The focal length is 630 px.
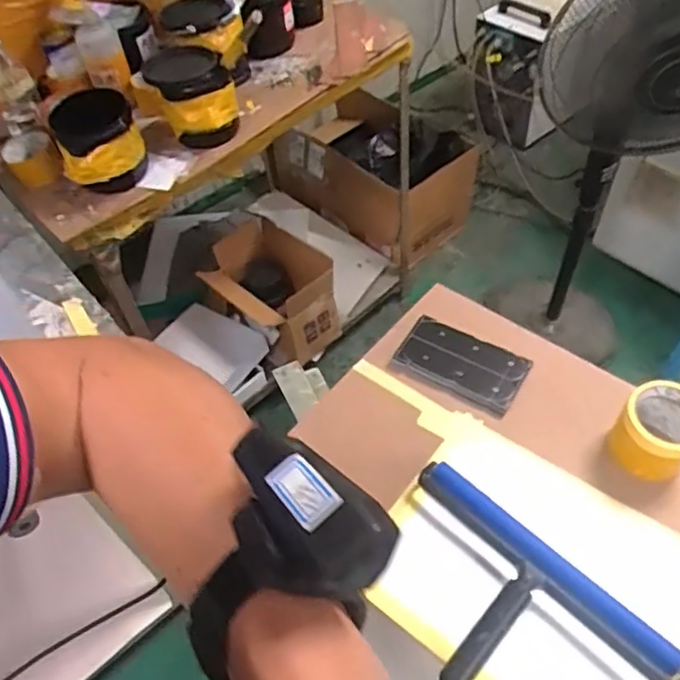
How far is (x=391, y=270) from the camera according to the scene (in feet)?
6.20

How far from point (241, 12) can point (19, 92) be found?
0.41 m

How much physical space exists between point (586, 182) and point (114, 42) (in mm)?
1022

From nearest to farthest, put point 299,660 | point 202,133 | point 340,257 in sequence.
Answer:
point 299,660, point 202,133, point 340,257

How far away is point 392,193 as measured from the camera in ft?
6.15

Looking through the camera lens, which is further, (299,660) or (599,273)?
(599,273)

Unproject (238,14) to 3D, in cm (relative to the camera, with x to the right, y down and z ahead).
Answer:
(-18.2, -58.8, 113.0)

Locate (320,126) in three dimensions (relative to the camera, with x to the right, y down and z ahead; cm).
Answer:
(-6.6, -73.7, 216.4)

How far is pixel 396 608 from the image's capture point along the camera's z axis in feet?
2.09

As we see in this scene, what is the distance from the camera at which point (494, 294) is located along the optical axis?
81.21 inches

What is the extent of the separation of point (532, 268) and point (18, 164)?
158.6cm

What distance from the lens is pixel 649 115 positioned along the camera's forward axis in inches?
46.68

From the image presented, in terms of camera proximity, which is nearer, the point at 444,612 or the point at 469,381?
the point at 444,612

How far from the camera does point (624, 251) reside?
1892 millimetres

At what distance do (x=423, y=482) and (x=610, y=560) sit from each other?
22.4cm

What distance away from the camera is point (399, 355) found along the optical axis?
86.8cm

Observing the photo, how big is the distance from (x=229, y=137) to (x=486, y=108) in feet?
5.19

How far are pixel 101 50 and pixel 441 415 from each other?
83.8cm

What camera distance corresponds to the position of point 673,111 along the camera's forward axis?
44.25 inches

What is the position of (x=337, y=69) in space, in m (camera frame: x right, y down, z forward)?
(-0.004, -0.556, 1.286)

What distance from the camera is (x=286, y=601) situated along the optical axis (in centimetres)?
21.9

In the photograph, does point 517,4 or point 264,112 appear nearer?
point 264,112

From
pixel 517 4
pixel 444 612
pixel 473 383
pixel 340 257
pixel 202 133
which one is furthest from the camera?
pixel 517 4
